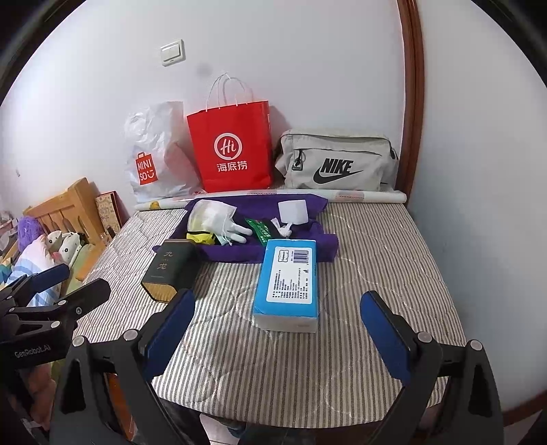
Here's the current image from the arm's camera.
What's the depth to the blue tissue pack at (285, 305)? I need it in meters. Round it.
0.28
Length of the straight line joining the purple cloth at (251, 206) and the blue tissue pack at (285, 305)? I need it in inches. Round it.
14
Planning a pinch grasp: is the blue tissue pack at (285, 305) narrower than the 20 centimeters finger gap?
Yes.
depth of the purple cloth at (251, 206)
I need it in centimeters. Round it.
57
